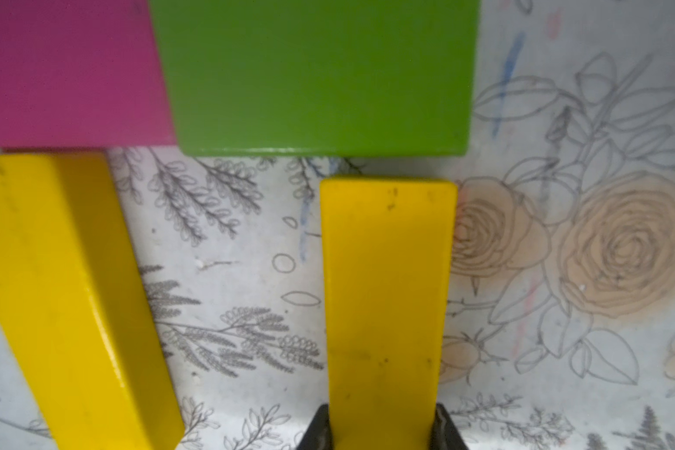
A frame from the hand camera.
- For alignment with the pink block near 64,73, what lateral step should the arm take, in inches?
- Maybe 2.5 inches left.
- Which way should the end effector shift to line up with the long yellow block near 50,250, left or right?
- I'd say left.
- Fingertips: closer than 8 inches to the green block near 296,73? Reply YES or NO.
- YES
